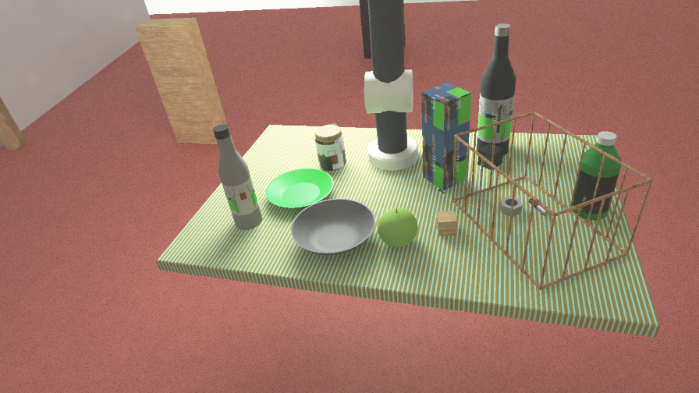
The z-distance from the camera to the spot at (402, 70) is 101.6 centimetres.
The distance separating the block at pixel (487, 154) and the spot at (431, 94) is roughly 22.1 centimetres.
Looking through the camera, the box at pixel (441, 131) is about 95.3 centimetres away.
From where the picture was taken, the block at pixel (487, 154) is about 106.3 centimetres away.
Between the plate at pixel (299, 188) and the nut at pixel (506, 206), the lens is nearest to the nut.
